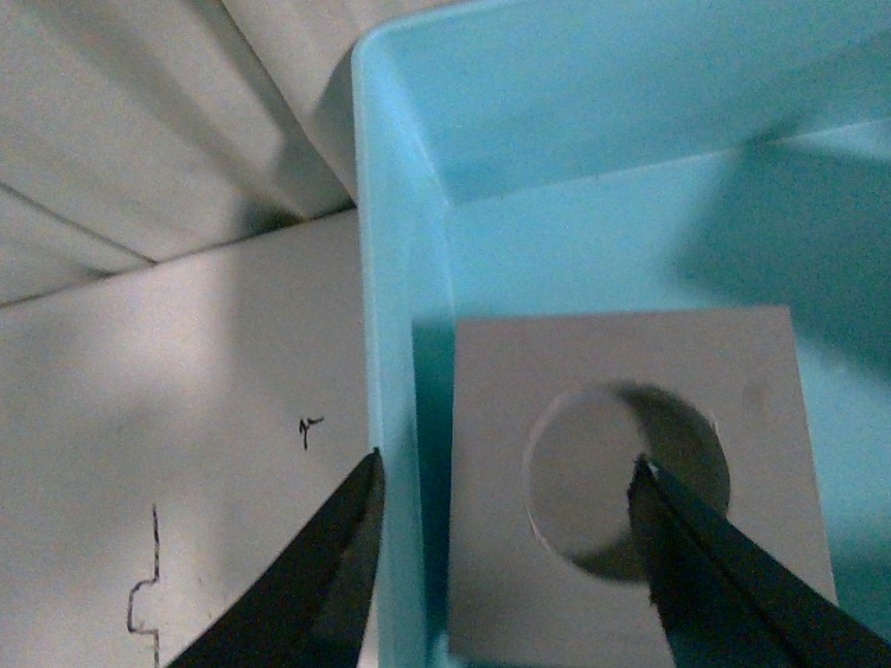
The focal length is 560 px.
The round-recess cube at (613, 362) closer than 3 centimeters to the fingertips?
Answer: No
